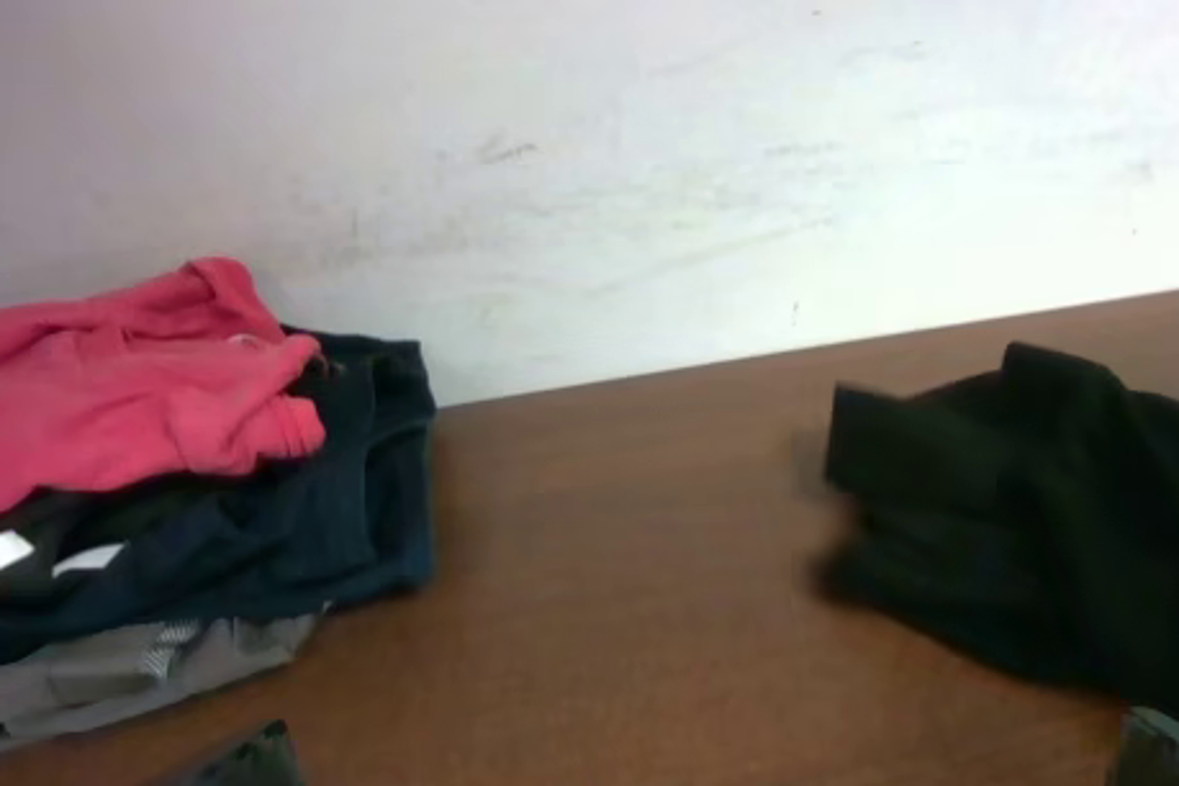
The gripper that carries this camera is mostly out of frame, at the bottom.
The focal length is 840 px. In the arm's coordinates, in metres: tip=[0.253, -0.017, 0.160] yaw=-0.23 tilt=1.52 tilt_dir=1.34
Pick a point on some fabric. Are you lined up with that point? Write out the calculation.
Fabric: at (101, 679)
Spot straight below the gripper: below the picture
Error right in the picture ≈ -0.274 m
Error up in the picture ≈ 0.193 m
Picture right, in the arm's axes = (cos(yaw), sin(yaw)) = (cos(-0.23), sin(-0.23)) = (0.974, -0.228)
Picture up, in the arm's axes = (-sin(yaw), cos(yaw)) = (0.228, 0.974)
Move = error right × picture right + error up × picture up = -0.274 × (0.974, -0.228) + 0.193 × (0.228, 0.974) = (-0.223, 0.250) m
Goal = tip + move = (0.253, -0.017) + (-0.223, 0.250) = (0.030, 0.233) m
Length of the move = √((-0.223)² + 0.250²) = 0.335 m
Lined up (within 0.02 m)? 0.335 ≥ 0.02, so no
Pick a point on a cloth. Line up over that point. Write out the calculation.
Cloth: at (96, 394)
Spot straight below the gripper: below the picture
Error right in the picture ≈ -0.291 m
Error up in the picture ≈ 0.281 m
Picture right, in the arm's axes = (cos(yaw), sin(yaw)) = (cos(-0.23), sin(-0.23)) = (0.974, -0.228)
Picture up, in the arm's axes = (-sin(yaw), cos(yaw)) = (0.228, 0.974)
Move = error right × picture right + error up × picture up = -0.291 × (0.974, -0.228) + 0.281 × (0.228, 0.974) = (-0.219, 0.340) m
Goal = tip + move = (0.253, -0.017) + (-0.219, 0.340) = (0.034, 0.323) m
Length of the move = √((-0.219)² + 0.340²) = 0.404 m
Already lined up (within 0.02 m)? 0.404 ≥ 0.02, so no
